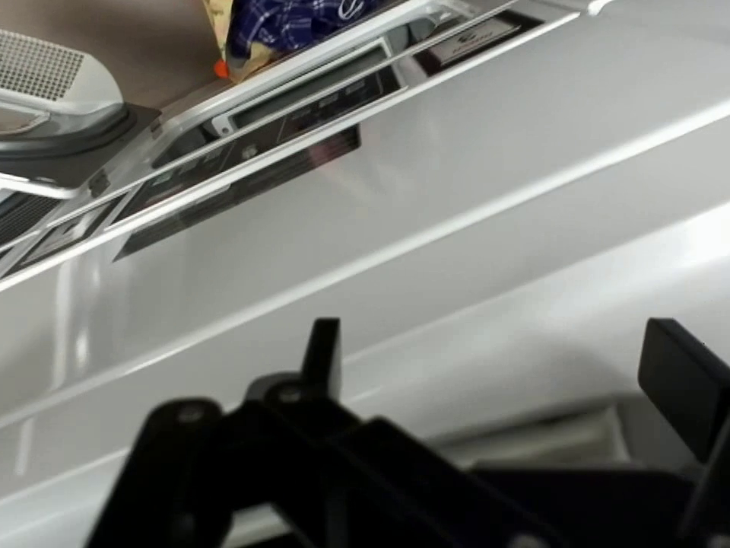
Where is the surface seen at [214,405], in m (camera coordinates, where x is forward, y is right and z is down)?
(0.112, -0.030, 0.026)

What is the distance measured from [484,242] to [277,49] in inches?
42.84

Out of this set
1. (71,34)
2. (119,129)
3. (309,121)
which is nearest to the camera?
(309,121)

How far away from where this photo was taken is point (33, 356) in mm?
386

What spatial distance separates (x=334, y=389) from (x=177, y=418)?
0.04 meters

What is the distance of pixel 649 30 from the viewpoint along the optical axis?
1.255 ft

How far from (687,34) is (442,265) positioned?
244mm

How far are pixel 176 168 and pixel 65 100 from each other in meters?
0.52

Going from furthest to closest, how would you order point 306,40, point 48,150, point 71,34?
1. point 71,34
2. point 306,40
3. point 48,150

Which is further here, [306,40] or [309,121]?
[306,40]

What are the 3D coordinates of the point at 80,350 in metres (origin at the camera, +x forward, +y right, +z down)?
(0.357, -0.178, 0.048)

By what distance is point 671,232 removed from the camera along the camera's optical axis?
20.1 centimetres

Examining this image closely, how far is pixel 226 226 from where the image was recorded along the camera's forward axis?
1.397 ft

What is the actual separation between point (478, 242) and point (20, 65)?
3.707 ft

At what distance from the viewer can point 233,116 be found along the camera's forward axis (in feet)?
3.91

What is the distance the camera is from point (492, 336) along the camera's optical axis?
0.676 feet

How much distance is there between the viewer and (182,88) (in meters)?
1.53

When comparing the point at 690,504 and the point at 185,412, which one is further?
the point at 185,412

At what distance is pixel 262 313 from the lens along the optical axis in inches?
11.25

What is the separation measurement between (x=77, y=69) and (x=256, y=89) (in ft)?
1.09

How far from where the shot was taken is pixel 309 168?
1.491ft

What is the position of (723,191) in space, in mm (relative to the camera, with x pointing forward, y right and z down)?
(204, 134, -31)

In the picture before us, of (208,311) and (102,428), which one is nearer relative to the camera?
(102,428)
